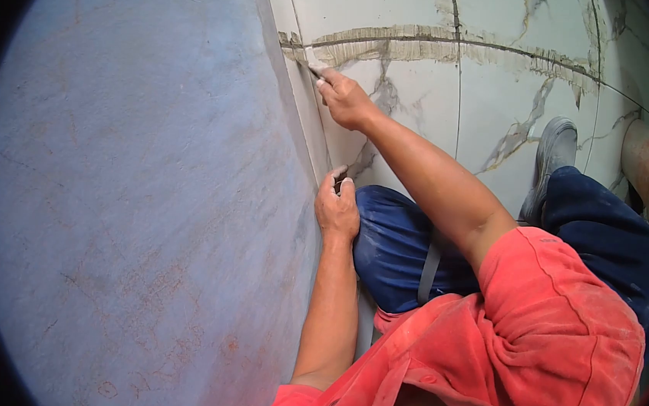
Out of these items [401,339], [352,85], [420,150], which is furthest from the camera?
[352,85]

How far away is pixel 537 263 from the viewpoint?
14.3 centimetres

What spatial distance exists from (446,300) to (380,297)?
0.559 ft

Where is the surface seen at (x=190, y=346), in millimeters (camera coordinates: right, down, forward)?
(-116, 121, 149)

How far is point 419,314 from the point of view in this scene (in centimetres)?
25.4

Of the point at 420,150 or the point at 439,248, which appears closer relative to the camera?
the point at 420,150

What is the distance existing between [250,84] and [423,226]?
339 millimetres

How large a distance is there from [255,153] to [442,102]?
0.346 meters

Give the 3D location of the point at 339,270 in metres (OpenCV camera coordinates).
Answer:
(0.022, 0.103, 0.353)

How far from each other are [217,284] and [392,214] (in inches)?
11.27

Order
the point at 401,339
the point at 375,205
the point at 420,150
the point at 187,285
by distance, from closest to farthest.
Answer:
the point at 187,285 → the point at 401,339 → the point at 420,150 → the point at 375,205

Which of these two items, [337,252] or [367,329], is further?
[367,329]

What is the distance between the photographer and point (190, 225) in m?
0.176

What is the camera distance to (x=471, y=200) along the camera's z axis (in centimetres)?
24.7

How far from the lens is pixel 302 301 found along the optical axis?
1.166 ft

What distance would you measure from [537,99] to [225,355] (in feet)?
2.125

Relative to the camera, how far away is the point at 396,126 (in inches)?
12.49

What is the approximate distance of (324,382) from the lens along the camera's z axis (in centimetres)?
27.5

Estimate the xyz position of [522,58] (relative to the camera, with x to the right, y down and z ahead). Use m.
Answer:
(0.369, -0.275, 0.263)

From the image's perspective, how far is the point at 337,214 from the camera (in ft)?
1.202

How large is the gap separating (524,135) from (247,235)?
1.762 ft

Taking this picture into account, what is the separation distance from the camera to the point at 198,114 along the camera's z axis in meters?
0.180

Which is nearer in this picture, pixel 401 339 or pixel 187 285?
pixel 187 285
